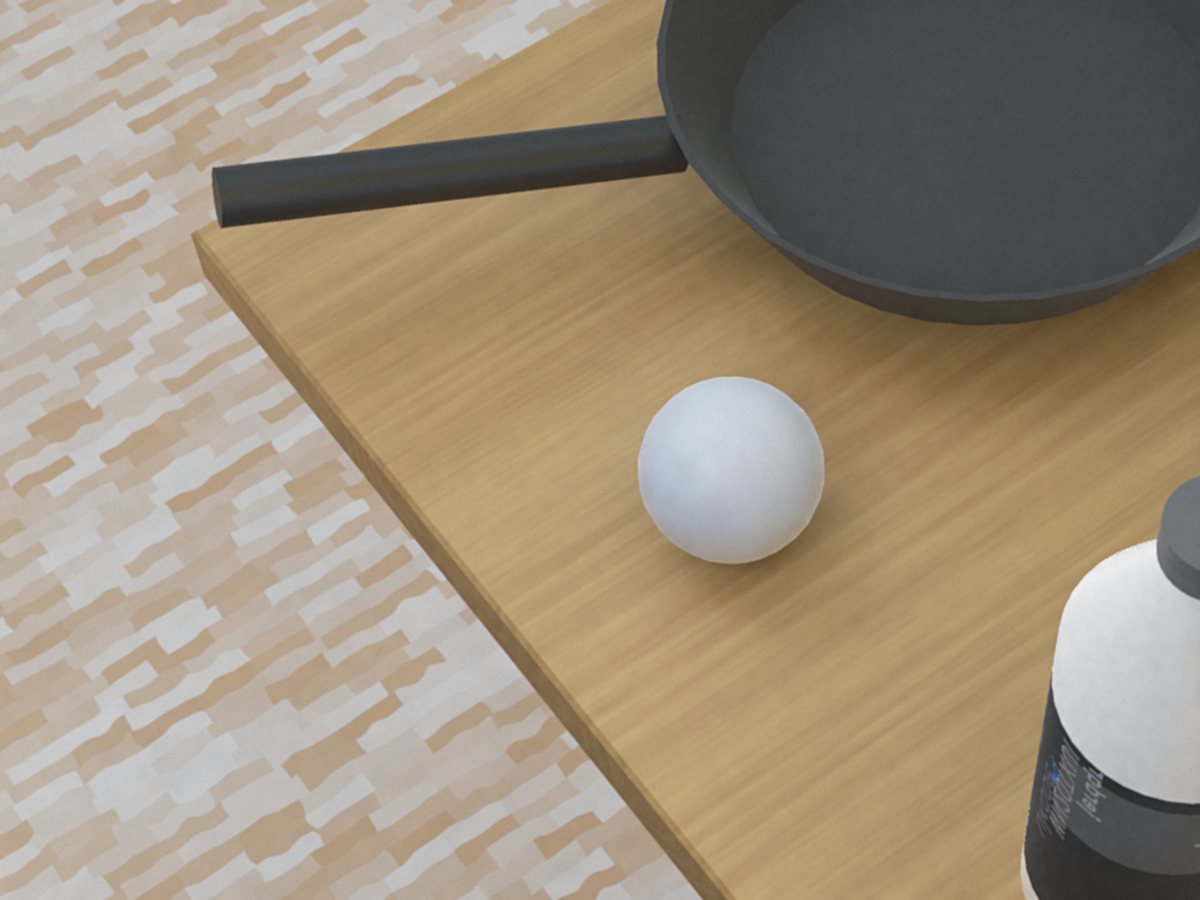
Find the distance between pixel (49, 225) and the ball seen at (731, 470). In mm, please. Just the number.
1263
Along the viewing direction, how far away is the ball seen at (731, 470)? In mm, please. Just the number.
791
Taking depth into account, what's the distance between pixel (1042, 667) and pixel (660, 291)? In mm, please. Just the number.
206
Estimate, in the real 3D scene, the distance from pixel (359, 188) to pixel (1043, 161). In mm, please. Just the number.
261
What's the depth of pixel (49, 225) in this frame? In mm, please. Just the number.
1945
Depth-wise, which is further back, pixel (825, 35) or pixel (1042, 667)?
pixel (825, 35)
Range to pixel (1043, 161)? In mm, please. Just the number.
926
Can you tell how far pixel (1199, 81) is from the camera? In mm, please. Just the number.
943
